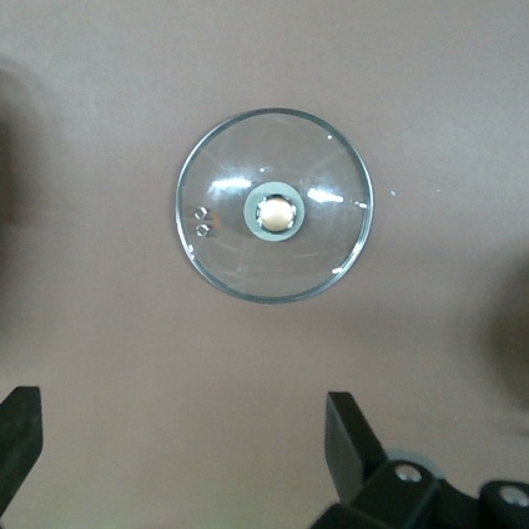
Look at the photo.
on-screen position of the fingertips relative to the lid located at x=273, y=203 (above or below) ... Below
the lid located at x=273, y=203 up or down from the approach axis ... Up
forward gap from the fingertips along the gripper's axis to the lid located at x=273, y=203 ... 15.1 in
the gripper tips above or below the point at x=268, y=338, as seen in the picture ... Below
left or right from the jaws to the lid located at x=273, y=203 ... Right
